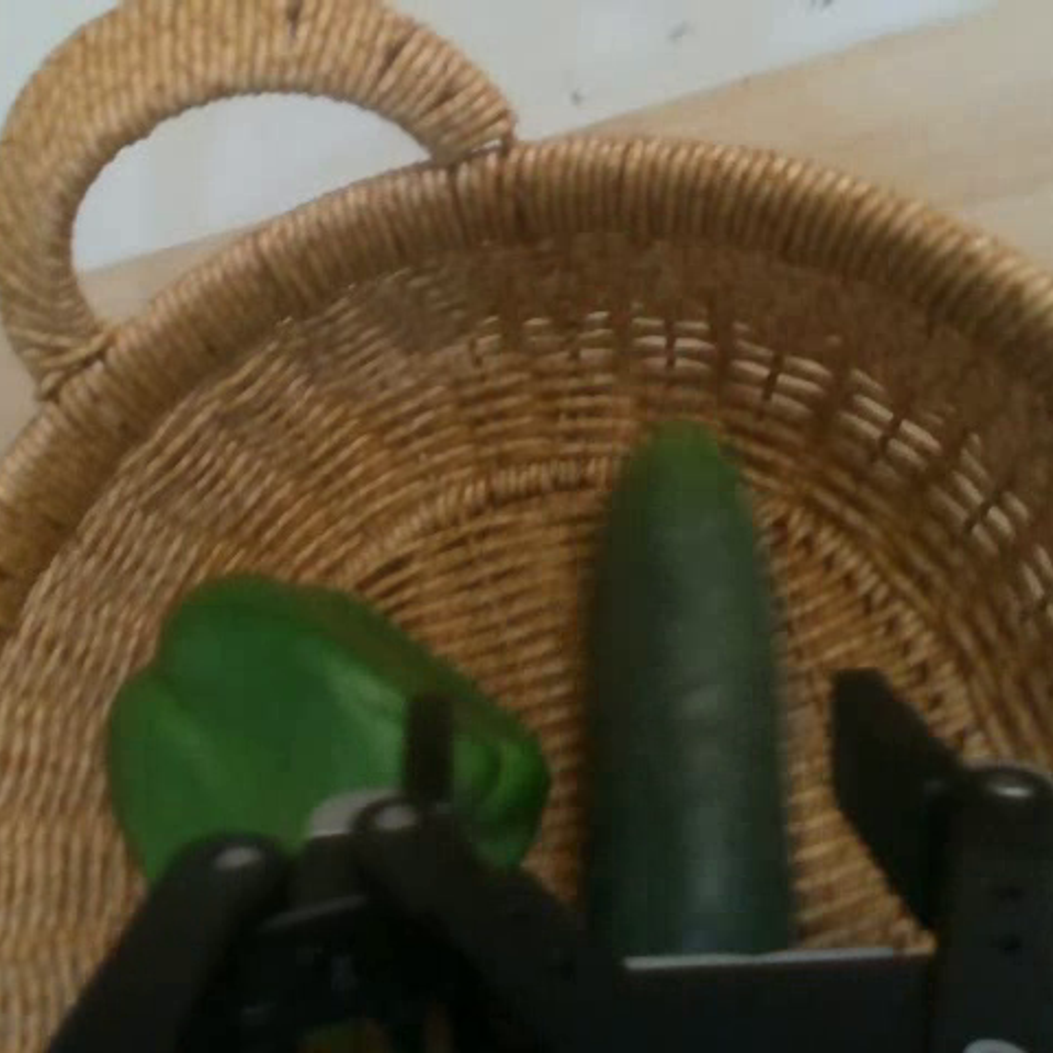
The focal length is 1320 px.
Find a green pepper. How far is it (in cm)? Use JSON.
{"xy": [266, 707], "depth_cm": 23.7}
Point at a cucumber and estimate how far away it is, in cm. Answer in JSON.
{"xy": [687, 867], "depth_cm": 23.3}
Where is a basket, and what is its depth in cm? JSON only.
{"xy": [389, 400], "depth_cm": 29.6}
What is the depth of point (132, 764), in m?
0.250
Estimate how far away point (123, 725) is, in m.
0.254
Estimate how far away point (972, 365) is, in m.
0.223
